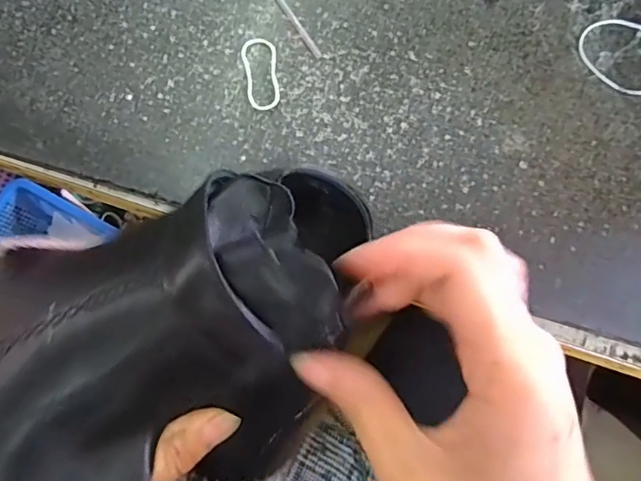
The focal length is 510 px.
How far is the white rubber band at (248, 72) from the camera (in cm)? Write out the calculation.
Edges: (256, 37), (264, 112)
Physical size ≈ 4.8 cm
Size in the image = sqrt((264 - 256)^2 + (112 - 37)^2) = 75 px
Depth = focal length * physical size / size in the image = 510 * 4.8 / 75 = 32.6 cm
